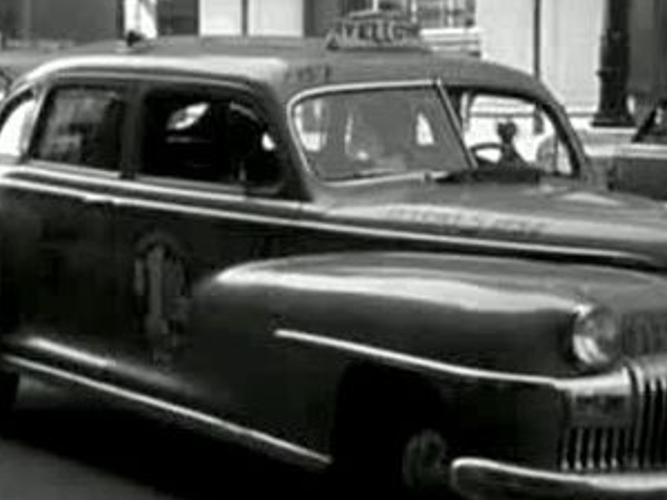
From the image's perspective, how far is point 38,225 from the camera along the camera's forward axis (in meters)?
10.3

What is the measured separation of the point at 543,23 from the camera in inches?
1122

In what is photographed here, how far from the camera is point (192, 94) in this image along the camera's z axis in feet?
31.1

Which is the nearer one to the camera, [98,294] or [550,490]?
[550,490]

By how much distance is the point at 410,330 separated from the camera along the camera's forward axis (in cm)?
775

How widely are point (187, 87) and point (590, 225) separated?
7.30ft

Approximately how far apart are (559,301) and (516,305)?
0.16 metres

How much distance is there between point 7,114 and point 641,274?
167 inches

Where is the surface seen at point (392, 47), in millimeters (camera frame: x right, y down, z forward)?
(250, -856, 9697)

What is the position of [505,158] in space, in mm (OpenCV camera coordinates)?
(697, -369, 9242)

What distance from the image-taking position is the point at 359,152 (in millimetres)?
8902

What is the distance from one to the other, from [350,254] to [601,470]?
1.55 meters

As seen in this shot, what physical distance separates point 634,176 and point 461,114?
8940 millimetres

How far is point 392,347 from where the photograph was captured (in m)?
7.80

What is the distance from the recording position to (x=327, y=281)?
27.1 feet

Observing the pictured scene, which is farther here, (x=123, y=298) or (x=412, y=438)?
(x=123, y=298)

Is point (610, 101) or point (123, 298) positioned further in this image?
point (610, 101)

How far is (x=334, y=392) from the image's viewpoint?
8.17 m

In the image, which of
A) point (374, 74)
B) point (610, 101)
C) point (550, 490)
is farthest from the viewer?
point (610, 101)

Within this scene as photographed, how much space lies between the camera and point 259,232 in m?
8.81

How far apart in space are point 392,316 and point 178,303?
64.2 inches

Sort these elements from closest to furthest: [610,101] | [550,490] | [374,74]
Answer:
[550,490], [374,74], [610,101]

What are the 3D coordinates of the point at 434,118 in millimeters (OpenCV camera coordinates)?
(402, -521, 9091)
